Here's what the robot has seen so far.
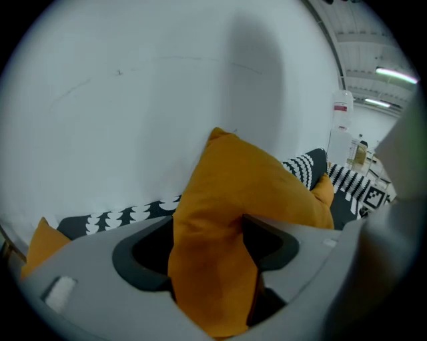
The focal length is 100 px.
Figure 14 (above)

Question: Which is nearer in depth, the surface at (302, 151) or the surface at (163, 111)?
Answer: The surface at (163, 111) is closer to the camera.

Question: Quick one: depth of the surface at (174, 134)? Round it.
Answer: 18 cm, roughly.

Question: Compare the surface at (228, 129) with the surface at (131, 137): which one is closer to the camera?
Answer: That's the surface at (131, 137).

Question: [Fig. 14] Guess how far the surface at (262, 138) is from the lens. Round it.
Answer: 27 cm from the camera.

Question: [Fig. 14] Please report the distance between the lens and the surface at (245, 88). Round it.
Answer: Maybe 20 cm.

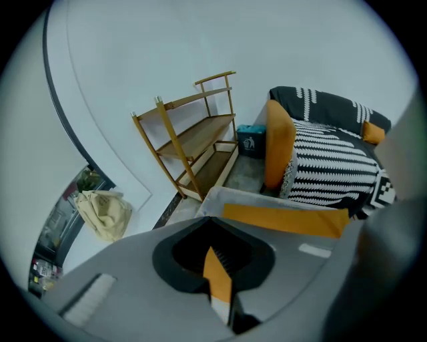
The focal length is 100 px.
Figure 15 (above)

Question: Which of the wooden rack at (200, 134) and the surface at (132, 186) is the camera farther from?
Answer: The wooden rack at (200, 134) lies farther out.

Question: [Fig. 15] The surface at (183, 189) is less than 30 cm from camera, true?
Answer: Nope.

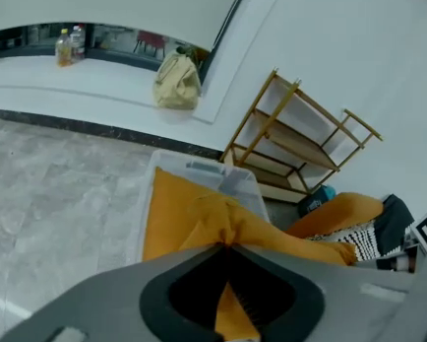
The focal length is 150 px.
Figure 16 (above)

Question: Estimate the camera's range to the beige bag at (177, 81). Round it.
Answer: 56 cm, roughly.

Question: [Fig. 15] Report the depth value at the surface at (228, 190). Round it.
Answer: 46 cm.

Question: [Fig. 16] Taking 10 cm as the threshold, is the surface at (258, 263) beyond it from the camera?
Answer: Nope.

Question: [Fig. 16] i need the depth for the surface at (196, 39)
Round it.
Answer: Maybe 66 cm.

